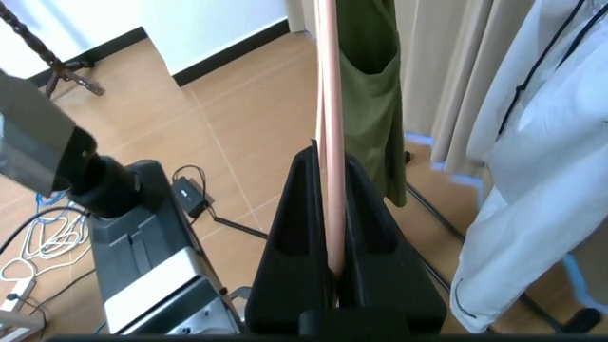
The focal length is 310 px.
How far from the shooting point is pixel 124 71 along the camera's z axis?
84.88 inches

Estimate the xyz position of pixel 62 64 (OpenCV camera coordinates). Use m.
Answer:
(-1.590, -0.718, 2.015)

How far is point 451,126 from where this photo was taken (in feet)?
3.292

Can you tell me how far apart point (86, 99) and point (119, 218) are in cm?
208.2

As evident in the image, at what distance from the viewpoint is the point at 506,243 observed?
42.6 cm

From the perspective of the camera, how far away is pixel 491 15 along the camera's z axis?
67.0cm

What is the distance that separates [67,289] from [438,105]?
161.5 cm

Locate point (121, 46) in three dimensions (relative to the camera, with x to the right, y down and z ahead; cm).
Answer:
(-137.9, -96.2, 232.2)

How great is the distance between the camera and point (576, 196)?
0.300 metres

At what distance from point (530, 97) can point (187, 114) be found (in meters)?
1.668

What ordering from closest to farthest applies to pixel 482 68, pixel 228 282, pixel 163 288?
pixel 163 288, pixel 482 68, pixel 228 282

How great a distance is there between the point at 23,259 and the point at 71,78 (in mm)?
1233

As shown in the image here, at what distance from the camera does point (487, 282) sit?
50.8 cm

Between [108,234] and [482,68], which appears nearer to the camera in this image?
[108,234]

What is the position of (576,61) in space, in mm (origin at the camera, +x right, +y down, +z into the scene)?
(265, -108, 296)

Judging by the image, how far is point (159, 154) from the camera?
163.4 cm

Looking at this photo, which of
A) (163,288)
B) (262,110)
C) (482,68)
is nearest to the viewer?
(163,288)

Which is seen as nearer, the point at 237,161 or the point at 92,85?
the point at 237,161

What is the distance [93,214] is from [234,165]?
998mm

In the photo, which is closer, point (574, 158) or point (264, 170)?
point (574, 158)

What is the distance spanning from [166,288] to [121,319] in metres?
0.066

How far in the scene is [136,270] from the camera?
43.3cm

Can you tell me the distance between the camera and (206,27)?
179.2cm
